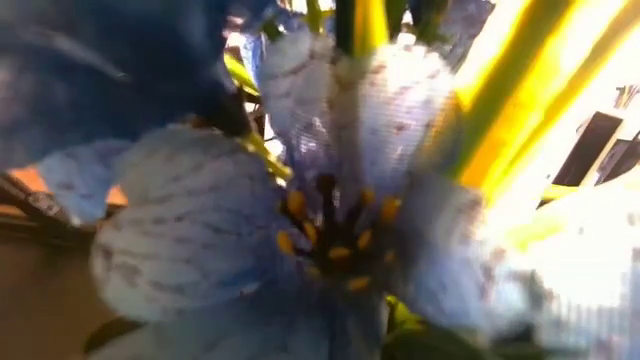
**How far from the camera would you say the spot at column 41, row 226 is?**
43.0 cm.

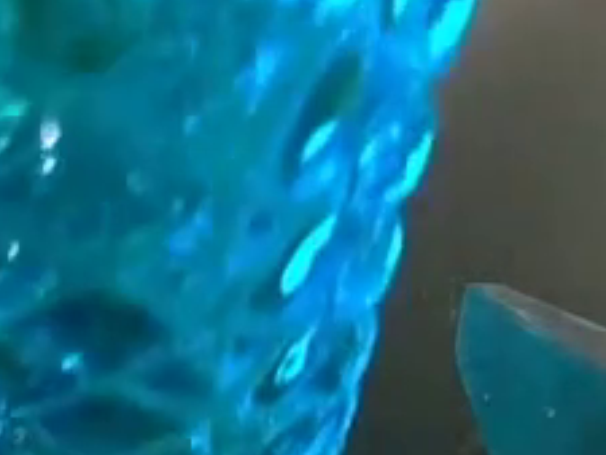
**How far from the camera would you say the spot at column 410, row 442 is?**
13.9 cm.

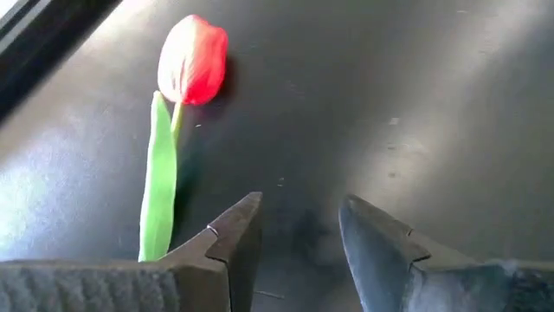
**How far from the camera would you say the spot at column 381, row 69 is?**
16.0 cm.

